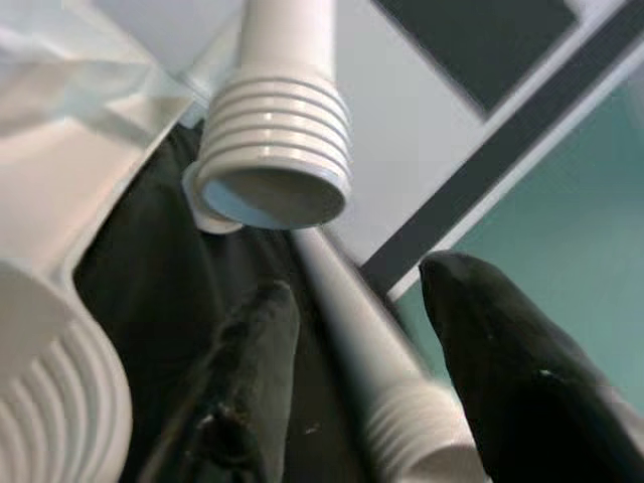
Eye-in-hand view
The depth at pixel (x=427, y=226) is 0.82 m.
The depth at pixel (x=474, y=415) is 0.07 m.
From the viewpoint of this photo, pixel (x=251, y=349) is 0.07 m away.
The depth at pixel (x=586, y=359) is 0.06 m.
